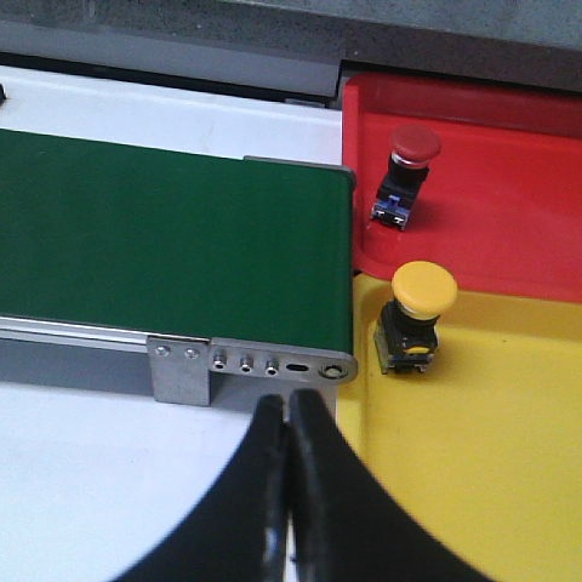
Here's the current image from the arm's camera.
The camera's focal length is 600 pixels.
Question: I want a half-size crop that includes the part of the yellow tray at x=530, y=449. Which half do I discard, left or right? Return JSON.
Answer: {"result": "left"}

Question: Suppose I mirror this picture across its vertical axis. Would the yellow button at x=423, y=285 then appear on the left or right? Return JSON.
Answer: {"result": "left"}

